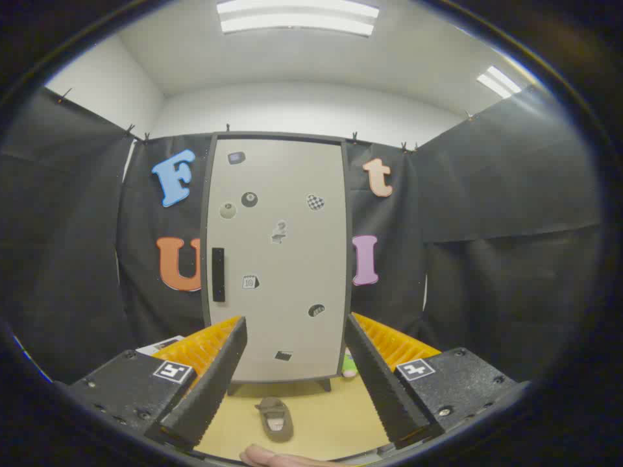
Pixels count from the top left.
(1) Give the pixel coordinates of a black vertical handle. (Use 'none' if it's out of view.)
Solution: (219,274)
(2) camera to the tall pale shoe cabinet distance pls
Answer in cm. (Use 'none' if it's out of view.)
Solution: The camera is 44.8 centimeters from the tall pale shoe cabinet.
